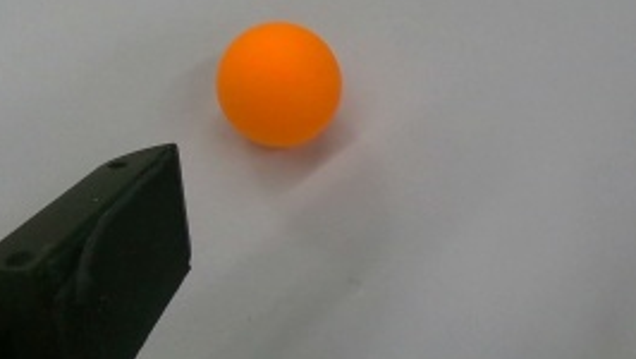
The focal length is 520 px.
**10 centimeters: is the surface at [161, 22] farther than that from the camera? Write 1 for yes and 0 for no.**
1

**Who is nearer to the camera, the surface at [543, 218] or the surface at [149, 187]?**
Going with the surface at [149, 187].

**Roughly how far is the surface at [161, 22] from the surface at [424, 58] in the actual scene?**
About 10.4 centimeters, straight-line.

